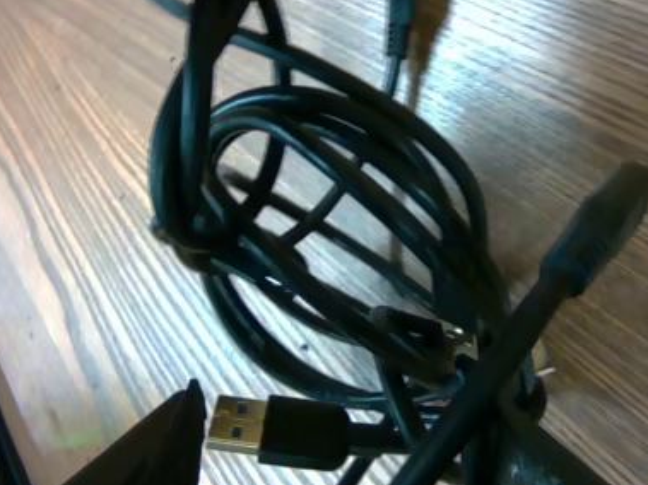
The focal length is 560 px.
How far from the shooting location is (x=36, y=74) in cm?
42.4

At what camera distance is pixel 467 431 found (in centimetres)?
8.9

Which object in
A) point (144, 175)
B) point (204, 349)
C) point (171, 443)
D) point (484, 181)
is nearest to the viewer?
point (171, 443)

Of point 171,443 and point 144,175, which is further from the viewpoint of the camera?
point 144,175

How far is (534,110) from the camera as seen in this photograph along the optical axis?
0.602 feet

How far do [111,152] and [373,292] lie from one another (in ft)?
0.697

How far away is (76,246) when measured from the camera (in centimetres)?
36.2

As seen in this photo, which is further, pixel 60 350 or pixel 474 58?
pixel 60 350

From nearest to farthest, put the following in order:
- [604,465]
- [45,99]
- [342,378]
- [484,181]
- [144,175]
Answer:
[604,465], [484,181], [342,378], [144,175], [45,99]

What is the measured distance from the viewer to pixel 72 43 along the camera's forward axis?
1.291 feet

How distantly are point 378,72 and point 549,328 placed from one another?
0.120 m

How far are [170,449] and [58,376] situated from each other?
32.1cm

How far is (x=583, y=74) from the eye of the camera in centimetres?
17.4

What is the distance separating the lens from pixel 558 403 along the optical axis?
172mm

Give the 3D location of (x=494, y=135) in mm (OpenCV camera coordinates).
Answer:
(60, -38, 192)

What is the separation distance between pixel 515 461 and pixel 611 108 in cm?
13.4

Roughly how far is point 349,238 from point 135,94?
0.187m

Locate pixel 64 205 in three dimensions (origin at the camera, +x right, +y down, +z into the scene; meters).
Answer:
(-0.175, -0.025, 0.377)

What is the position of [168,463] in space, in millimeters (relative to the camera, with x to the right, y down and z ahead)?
(-21, 30, 78)

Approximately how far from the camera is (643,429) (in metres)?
0.157

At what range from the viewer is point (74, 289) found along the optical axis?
0.358 meters

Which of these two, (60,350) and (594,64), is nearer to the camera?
(594,64)
